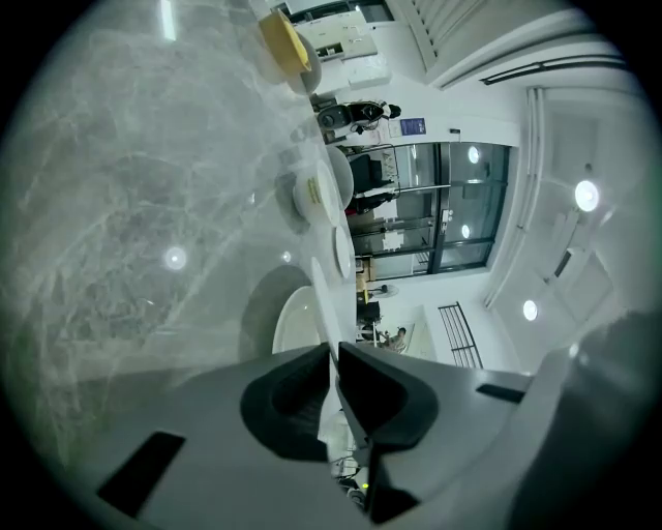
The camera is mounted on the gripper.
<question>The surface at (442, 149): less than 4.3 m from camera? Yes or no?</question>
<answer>Yes</answer>
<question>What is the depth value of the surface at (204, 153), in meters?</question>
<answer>0.076</answer>
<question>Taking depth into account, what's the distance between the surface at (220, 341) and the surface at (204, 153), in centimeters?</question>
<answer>12.8</answer>
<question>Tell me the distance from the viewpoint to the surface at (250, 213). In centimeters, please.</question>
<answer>12.7</answer>
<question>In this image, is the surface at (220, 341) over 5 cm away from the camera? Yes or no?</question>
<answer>Yes</answer>
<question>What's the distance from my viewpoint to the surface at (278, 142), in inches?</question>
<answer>6.9</answer>
